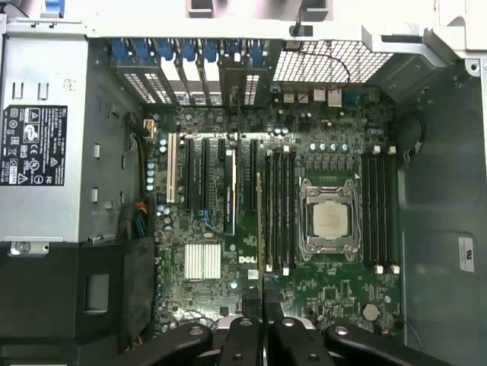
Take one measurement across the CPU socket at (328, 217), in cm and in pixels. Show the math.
Physical span ≈ 8.4 cm
Edge pixels: (327, 186), (330, 253)
Span in pixels = √((330 - 327)² + (253 - 186)²) = 67 px
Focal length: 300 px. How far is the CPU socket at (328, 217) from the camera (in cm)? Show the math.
Depth = focal length · physical span / span in pixels = 300 · 8.4 / 67 = 37.6 cm
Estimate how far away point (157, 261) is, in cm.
36.9
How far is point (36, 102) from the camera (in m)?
0.236
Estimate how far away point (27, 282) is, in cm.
22.3
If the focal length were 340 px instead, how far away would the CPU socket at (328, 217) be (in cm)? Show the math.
Depth = focal length · physical span / span in pixels = 340 · 8.4 / 67 = 42.6 cm
